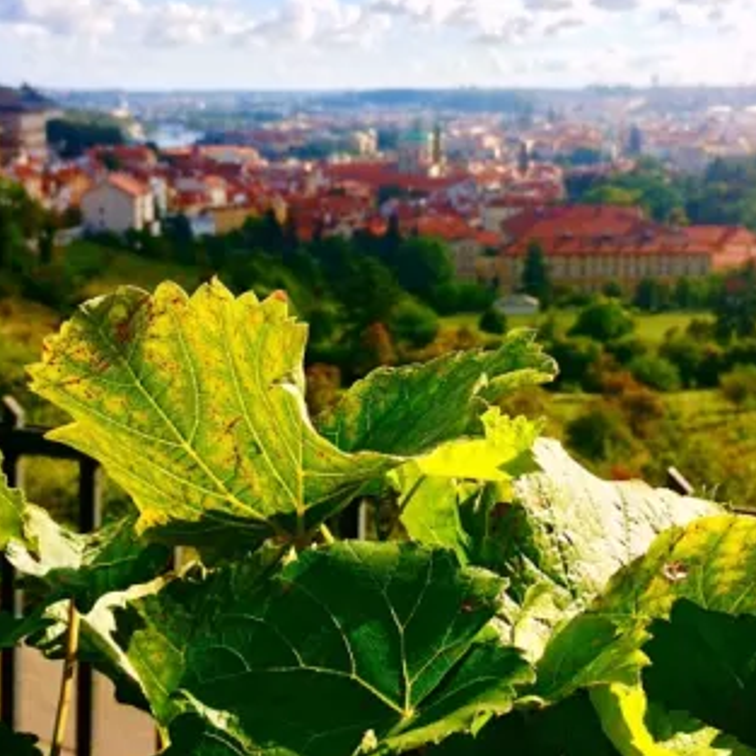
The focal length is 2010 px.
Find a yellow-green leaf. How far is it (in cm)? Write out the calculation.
Location: (201, 414)
Opposite edges: (66, 327), (346, 501)
Apparent span = sqrt((346 - 66)^2 + (501 - 327)^2) = 330 px
Physical span ≈ 12.5 cm
Distance from the camera = focal length * physical span / apparent span = 2010 * 12.5 / 330 = 76.1 cm
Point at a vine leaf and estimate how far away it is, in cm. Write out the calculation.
Location: (334, 650)
Opposite edges: (131, 650), (527, 665)
Apparent span = sqrt((527 - 131)^2 + (665 - 650)^2) = 396 px
Physical span ≈ 14.0 cm
Distance from the camera = focal length * physical span / apparent span = 2010 * 14.0 / 396 = 71.1 cm
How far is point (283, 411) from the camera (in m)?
0.75
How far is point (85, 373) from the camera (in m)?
0.76
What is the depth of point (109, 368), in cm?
75.8
